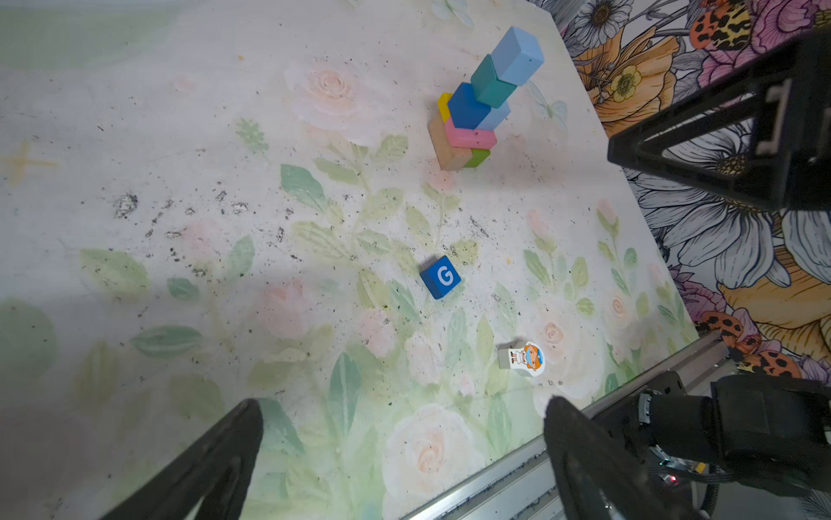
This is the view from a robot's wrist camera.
required gripper move to reach the yellow block at [444, 105] (centimetres):
4.9 right; 7.7 up; 30.5 forward
